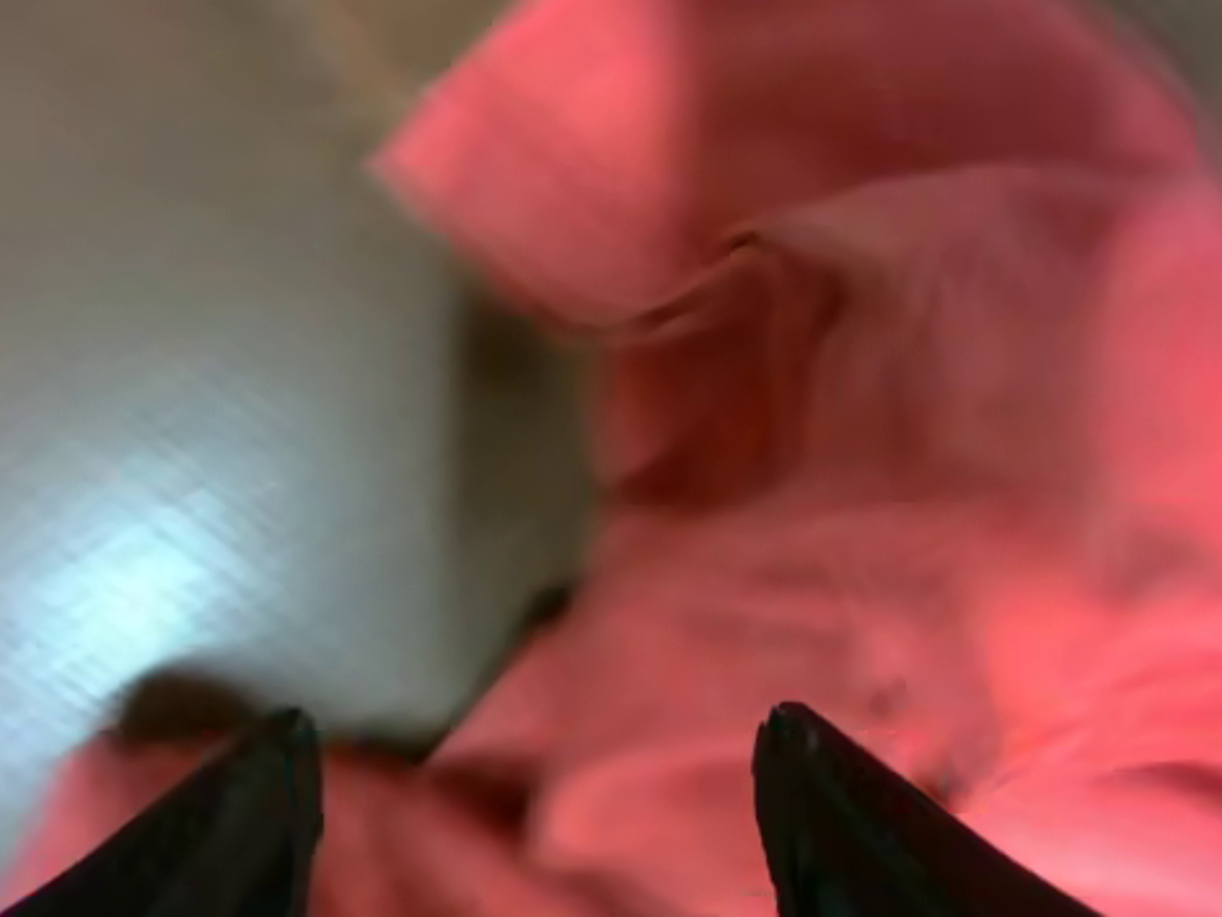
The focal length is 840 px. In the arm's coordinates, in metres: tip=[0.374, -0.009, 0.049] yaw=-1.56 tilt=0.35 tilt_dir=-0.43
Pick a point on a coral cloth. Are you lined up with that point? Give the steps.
Coral cloth: at (979, 519)
Going straight down, the gripper lands at: (484, 591)
Gap right in the picture ≈ 0.077 m
Gap up in the picture ≈ 0.018 m
Picture right, in the arm's axes = (cos(yaw), sin(yaw)) = (cos(-1.56), sin(-1.56)) = (0.011, -1.000)
Picture up, in the arm's axes = (-sin(yaw), cos(yaw)) = (1.000, 0.011)
Move = gap right × picture right + gap up × picture up = 0.077 × (0.011, -1.000) + 0.018 × (1.000, 0.011) = (0.019, -0.077) m
Target = tip + move = (0.374, -0.009) + (0.019, -0.077) = (0.393, -0.086) m
Length of the move = √(0.019² + (-0.077)²) = 0.079 m
Lined up (within 0.02 m)? 0.079 ≥ 0.02, so no
